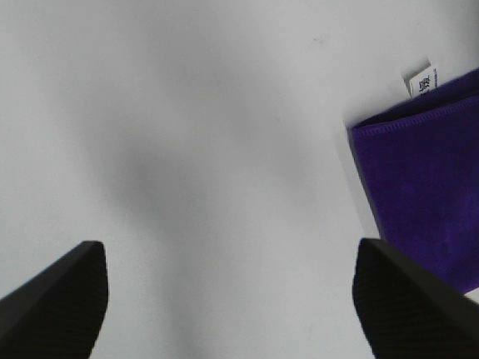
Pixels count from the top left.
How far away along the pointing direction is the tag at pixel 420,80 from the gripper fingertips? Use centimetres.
About 20.5 centimetres
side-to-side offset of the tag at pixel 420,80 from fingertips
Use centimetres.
14.3 centimetres to the right
